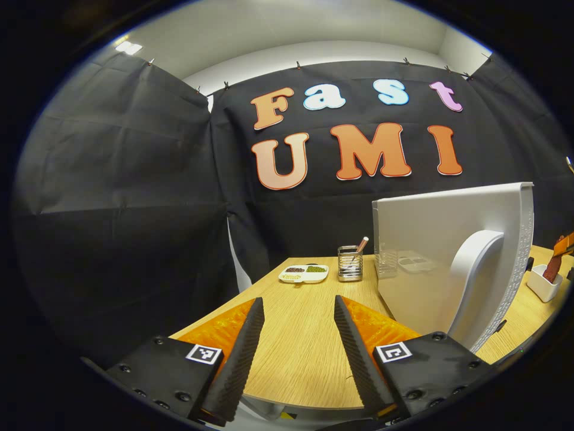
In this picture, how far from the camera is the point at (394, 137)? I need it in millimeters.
In camera coordinates, the point at (394, 137) has a depth of 754 millimeters.

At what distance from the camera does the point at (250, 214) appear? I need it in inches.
The distance between the lens and the point at (250, 214) is 44.2 inches.

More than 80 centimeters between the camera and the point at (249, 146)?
yes

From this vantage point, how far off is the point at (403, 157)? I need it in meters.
The range from the camera to the point at (403, 157) is 0.754 meters.

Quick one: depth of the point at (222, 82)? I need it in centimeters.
The point at (222, 82) appears at a camera distance of 110.3 centimeters.

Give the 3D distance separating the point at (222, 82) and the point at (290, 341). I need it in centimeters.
From the point at (222, 82) to the point at (290, 341) it is 175.2 centimeters.

